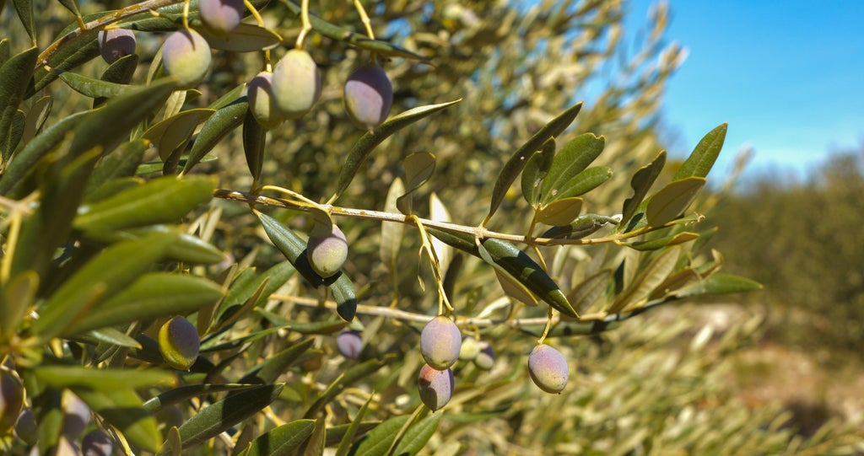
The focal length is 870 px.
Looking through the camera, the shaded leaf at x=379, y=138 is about 32.2 cm away.
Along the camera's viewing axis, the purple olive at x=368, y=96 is 29.1 cm out.
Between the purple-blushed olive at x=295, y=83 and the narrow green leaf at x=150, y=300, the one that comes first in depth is the narrow green leaf.
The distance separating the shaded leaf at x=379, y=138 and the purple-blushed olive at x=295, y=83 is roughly 5.8 cm.
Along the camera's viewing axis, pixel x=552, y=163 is 32.3 cm out.
